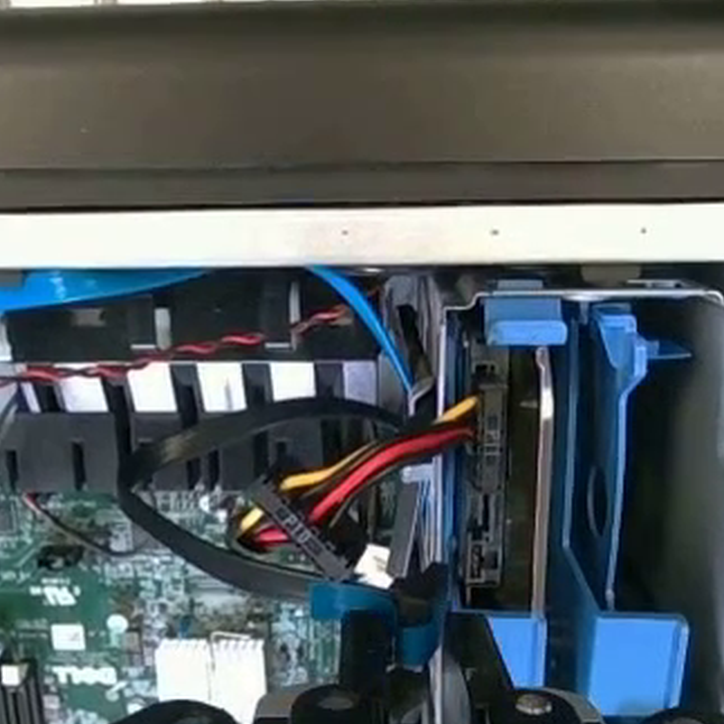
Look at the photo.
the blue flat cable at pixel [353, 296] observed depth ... 22.8 centimeters
